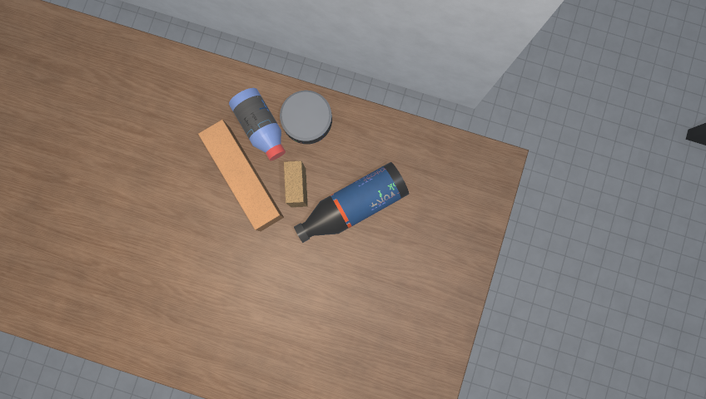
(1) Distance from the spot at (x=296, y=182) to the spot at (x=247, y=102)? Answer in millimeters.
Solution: 157
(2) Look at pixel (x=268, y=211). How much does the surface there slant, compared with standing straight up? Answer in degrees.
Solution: 90
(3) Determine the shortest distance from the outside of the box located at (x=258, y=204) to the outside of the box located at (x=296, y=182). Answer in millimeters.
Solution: 19
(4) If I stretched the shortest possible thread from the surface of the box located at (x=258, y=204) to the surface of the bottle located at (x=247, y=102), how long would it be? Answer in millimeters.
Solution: 18
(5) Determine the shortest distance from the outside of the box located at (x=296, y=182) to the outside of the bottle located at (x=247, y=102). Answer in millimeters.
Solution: 24
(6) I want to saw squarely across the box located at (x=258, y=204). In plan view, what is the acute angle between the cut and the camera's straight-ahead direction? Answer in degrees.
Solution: 59
